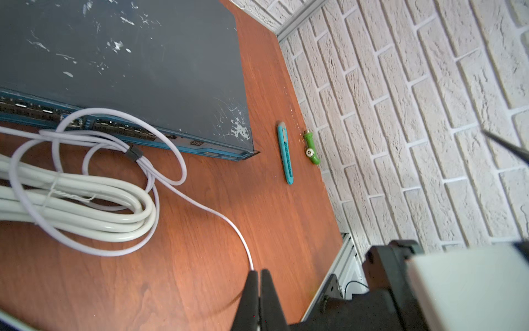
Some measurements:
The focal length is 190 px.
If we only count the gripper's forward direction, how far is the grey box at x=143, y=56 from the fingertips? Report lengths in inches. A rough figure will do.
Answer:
7
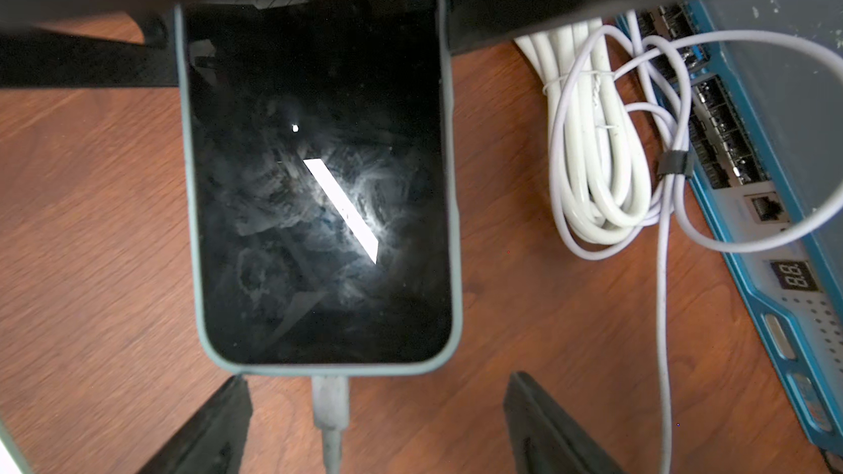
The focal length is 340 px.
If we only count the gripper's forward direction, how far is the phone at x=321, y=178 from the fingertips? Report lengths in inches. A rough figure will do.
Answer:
1
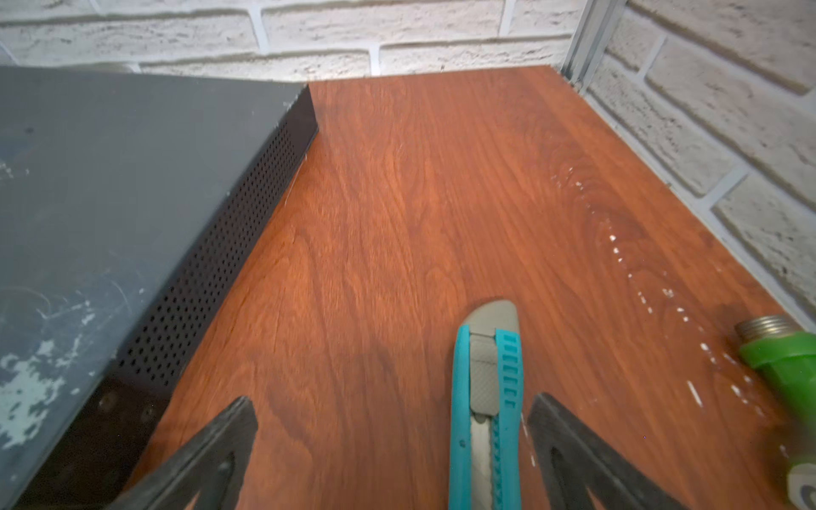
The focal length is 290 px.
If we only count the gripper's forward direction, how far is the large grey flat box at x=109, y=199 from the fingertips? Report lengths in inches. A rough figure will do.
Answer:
4
